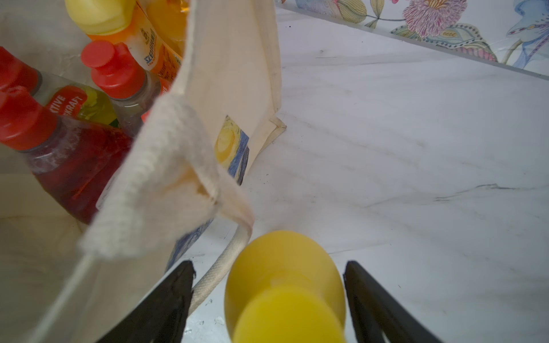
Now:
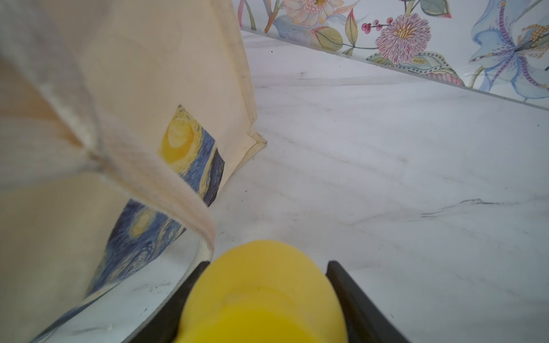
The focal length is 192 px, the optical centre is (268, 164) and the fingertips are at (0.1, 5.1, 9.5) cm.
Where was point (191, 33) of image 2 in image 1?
[236, 51]
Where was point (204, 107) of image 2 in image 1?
[242, 111]
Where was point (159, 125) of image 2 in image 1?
[213, 137]
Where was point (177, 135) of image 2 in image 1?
[223, 141]
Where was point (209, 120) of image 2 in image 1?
[244, 119]
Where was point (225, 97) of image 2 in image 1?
[257, 96]
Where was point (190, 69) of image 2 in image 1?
[234, 82]
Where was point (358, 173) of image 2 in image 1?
[375, 158]
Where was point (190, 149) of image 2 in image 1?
[231, 150]
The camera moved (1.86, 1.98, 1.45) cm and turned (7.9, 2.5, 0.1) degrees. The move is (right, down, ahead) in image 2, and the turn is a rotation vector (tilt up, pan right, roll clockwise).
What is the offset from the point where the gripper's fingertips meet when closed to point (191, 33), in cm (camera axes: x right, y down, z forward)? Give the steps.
In image 1: (236, 51)
Lens distortion: small
Without the rotation = (236, 51) rotated by (-7.9, -2.5, -0.1) degrees = (230, 84)
Parallax in y = 84 − 33 = 51 px
Pixels from centre = 84 − 164 = -80 px
Depth = (focal length × move down − pixels from centre × move ahead) ÷ parallax = (192 × 1.98 − (-80) × 1.45) ÷ 51 = (380.16 − (-116)) ÷ 51 = 496.16 ÷ 51 = 9.7 cm
Right of the camera ≈ -3.9 cm
Down from the camera ≈ -6.2 cm
Offset = (right, down, depth) − fingertips = (-3.9, -6.2, 9.7) − (0.1, 5.1, 9.5) = (-4.0, -11.3, 0.2) cm
Would closing now pinch that exact spot? no
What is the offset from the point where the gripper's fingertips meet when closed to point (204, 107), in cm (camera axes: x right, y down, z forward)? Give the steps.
In image 1: (242, 111)
Lens distortion: small
Without the rotation = (242, 111) rotated by (-7.9, -2.5, -0.1) degrees = (234, 138)
Parallax in y = 138 − 107 = 31 px
Pixels from centre = 138 − 164 = -26 px
Depth = (focal length × move down − pixels from centre × move ahead) ÷ parallax = (192 × 1.98 − (-26) × 1.45) ÷ 31 = (380.16 − (-37.7)) ÷ 31 = 417.86 ÷ 31 = 13.5 cm
Right of the camera ≈ -4.5 cm
Down from the camera ≈ -3.7 cm
Offset = (right, down, depth) − fingertips = (-4.5, -3.7, 13.5) − (0.1, 5.1, 9.5) = (-4.6, -8.8, 4.0) cm
Would closing now pinch that exact spot? no
